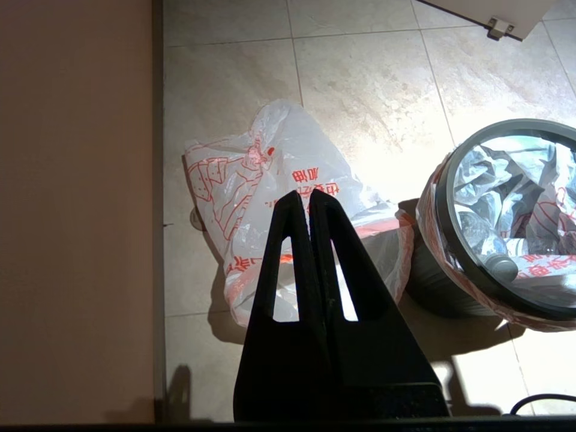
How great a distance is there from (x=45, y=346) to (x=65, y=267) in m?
0.064

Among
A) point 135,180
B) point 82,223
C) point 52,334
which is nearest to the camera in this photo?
point 52,334

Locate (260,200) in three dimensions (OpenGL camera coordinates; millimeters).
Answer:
(-42, 22, -562)

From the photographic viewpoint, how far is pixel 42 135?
270 millimetres

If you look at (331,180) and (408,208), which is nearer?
(331,180)

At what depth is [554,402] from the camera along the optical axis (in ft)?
2.118

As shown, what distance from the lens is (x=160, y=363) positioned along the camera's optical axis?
0.586 m

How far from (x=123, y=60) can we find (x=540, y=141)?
571 millimetres

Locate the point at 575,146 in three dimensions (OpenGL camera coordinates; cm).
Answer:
(35.9, 8.8, -50.2)

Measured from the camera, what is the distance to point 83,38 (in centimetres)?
37.9

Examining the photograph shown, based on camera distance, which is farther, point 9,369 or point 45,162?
point 45,162

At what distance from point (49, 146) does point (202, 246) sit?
42.5 cm

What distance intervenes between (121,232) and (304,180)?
0.266m

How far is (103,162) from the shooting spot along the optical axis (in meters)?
0.405

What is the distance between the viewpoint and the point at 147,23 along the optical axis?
0.752m

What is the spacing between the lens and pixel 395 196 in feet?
2.538

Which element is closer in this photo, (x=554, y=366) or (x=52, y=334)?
(x=52, y=334)

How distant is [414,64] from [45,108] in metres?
0.825

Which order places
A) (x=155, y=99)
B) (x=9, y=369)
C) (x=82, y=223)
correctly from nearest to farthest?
(x=9, y=369) < (x=82, y=223) < (x=155, y=99)

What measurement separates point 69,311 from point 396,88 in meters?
0.797

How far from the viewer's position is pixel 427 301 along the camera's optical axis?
26.04 inches

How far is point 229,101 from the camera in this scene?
0.831m

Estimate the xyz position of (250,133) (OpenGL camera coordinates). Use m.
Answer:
(-0.067, 0.144, -0.684)
